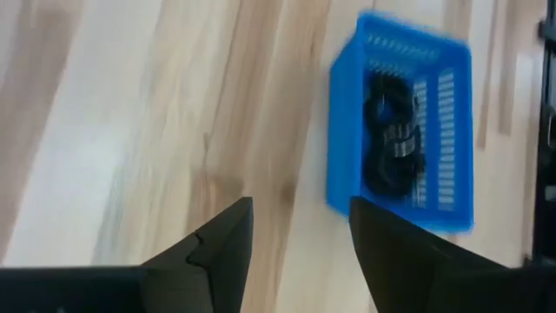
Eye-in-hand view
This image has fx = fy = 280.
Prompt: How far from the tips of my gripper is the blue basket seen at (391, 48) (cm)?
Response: about 18.4 cm

